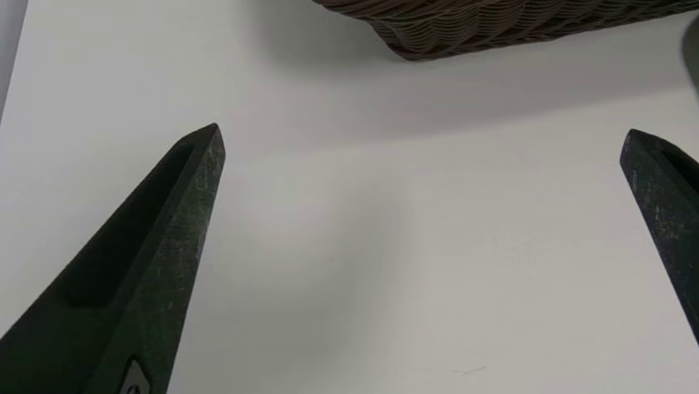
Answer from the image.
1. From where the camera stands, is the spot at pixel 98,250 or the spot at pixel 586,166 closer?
the spot at pixel 98,250
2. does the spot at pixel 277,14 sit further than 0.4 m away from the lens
no
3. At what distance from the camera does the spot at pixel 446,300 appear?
~0.264 m
